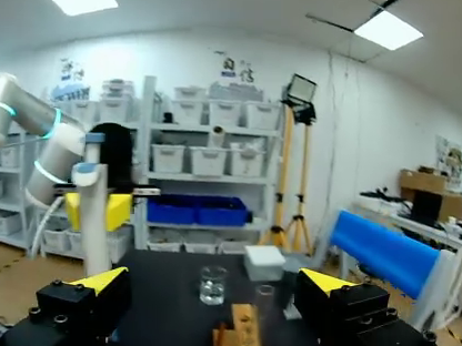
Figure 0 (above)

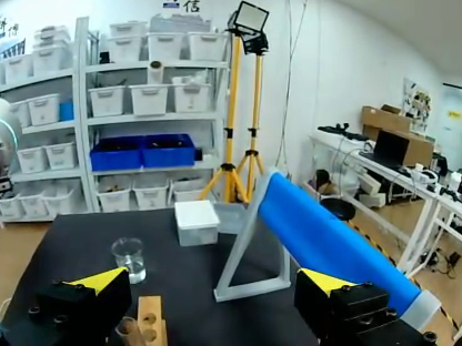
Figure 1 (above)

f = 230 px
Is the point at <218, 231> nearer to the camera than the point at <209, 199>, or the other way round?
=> The point at <218, 231>
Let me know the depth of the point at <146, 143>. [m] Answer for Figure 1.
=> 2.06 m
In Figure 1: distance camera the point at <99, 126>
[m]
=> 2.04 m
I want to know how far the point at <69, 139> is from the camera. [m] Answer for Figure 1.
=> 1.89 m
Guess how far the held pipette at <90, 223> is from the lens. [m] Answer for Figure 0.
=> 0.16 m
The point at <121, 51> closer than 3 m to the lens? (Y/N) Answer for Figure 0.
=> Y
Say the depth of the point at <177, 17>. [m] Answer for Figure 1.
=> 1.90 m
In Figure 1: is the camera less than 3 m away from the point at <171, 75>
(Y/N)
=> Y
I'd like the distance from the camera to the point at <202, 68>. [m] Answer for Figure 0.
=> 2.40 m
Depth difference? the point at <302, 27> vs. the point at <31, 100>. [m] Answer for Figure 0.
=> 1.74 m
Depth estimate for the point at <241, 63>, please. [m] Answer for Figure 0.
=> 2.44 m
